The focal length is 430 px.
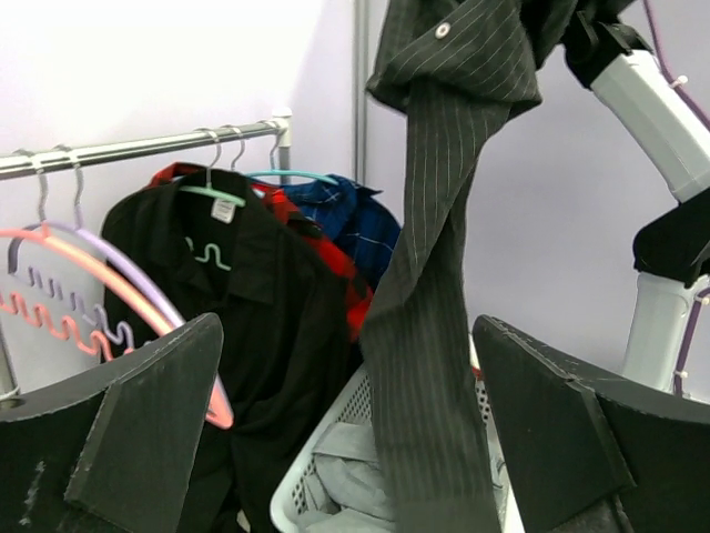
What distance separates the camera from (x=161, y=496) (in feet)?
0.332

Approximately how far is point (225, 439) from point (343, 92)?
795mm

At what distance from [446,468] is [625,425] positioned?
412 mm

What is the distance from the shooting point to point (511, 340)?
0.118 metres

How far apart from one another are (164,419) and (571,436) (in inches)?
3.56

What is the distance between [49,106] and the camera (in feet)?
1.944

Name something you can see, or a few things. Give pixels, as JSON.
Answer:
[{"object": "green hanger", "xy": [210, 194]}, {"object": "teal hanger", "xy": [291, 173]}]

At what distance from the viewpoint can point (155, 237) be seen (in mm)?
603

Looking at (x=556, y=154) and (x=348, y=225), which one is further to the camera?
(x=556, y=154)

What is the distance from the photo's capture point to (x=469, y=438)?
1.444ft

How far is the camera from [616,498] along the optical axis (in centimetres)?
7.1

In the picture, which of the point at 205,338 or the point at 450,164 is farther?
the point at 450,164

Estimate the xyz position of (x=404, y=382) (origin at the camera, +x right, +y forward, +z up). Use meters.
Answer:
(0.050, 0.453, -0.117)

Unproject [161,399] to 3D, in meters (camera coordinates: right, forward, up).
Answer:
(-0.046, 0.101, -0.030)

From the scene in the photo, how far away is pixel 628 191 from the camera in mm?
773

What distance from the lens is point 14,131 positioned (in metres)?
0.572

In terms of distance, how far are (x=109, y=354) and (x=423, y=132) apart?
1.938 ft

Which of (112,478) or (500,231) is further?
(500,231)
